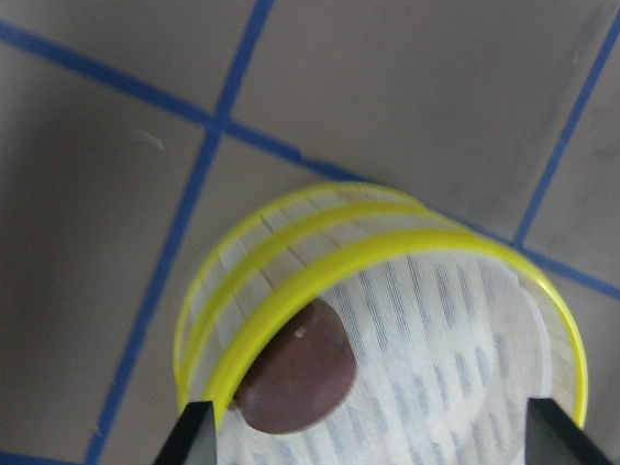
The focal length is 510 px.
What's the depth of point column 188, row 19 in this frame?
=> The depth is 0.288 m.
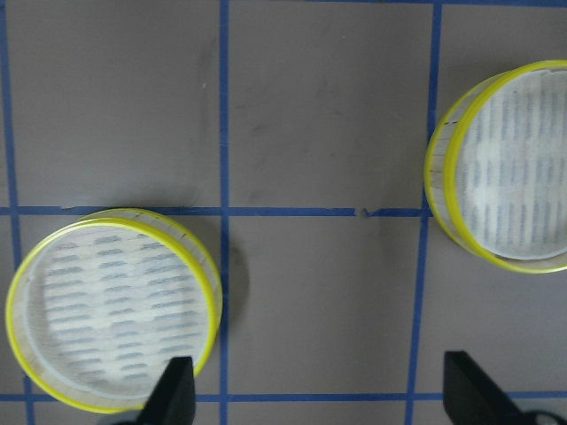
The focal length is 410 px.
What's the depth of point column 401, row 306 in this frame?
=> The depth is 0.512 m.
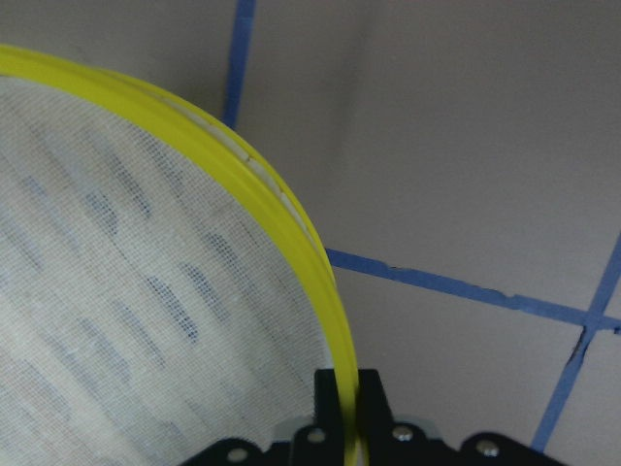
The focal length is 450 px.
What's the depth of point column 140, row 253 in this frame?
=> The depth is 0.151 m.
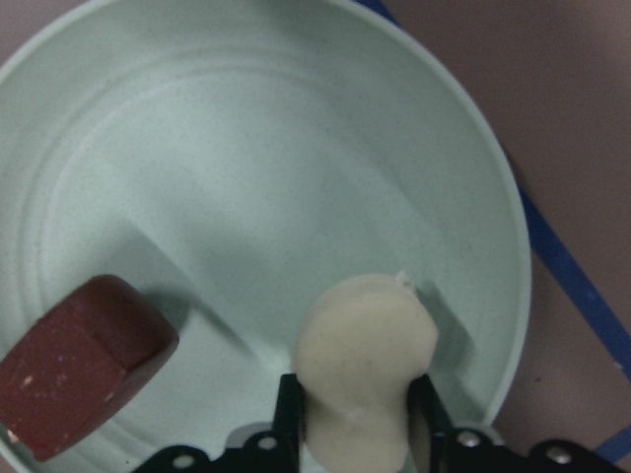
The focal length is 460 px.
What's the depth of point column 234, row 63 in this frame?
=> The depth is 0.163 m.
